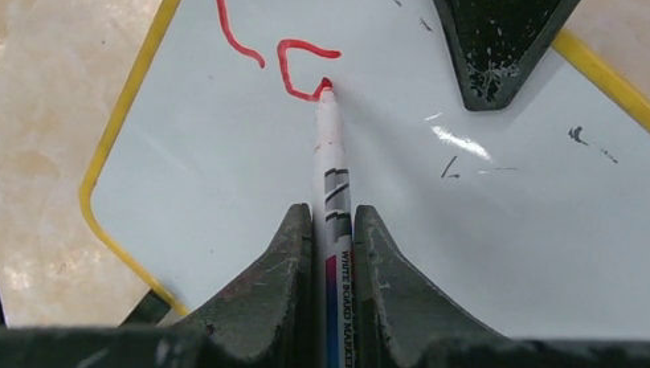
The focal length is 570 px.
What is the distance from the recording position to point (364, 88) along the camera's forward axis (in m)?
0.180

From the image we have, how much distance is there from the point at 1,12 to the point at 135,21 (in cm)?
7.1

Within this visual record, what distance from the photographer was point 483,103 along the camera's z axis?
155 millimetres

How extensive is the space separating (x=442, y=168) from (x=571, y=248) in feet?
0.144

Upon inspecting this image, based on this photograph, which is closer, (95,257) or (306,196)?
(306,196)

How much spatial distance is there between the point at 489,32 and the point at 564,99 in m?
0.028

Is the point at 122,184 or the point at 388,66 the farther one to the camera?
the point at 122,184

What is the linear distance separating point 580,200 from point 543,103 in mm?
29

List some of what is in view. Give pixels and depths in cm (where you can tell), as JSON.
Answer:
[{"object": "marker", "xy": [330, 163]}, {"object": "whiteboard", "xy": [535, 203], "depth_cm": 16.5}]

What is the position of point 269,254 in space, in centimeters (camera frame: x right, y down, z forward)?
(-1.0, 1.3, 10.6)

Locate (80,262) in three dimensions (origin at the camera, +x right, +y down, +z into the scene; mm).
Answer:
(-126, 40, 305)

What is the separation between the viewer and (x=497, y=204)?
171 millimetres

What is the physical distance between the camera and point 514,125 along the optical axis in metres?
0.159

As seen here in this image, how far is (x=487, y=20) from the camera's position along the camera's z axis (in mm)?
142

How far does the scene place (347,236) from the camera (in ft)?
0.391

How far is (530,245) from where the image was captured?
0.170 meters

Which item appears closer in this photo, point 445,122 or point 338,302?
point 338,302

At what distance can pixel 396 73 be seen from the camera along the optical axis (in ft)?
0.566
